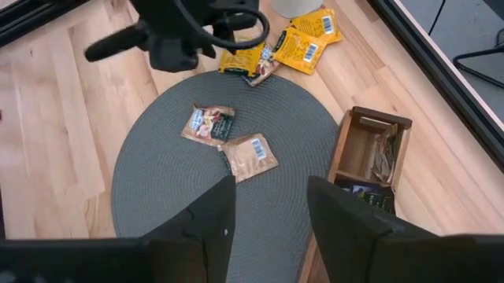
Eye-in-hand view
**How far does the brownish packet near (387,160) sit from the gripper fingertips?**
The gap is 248 millimetres.

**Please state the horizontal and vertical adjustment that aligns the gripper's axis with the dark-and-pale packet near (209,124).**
It's 74 millimetres left and 60 millimetres down.

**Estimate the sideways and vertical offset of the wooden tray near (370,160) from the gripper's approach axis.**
Move 153 millimetres right and 88 millimetres down.

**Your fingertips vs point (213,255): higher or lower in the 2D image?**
In the 2D image, the fingertips appear higher than point (213,255).

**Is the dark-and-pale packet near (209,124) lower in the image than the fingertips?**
No.

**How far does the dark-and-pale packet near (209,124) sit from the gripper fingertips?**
The gap is 309 millimetres.

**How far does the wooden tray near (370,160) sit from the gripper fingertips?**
The gap is 282 millimetres.

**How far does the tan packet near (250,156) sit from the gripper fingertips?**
The gap is 265 millimetres.

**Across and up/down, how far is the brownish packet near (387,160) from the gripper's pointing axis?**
Shift 153 millimetres right and 71 millimetres down.

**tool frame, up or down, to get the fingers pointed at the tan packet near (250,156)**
The gripper should go down.

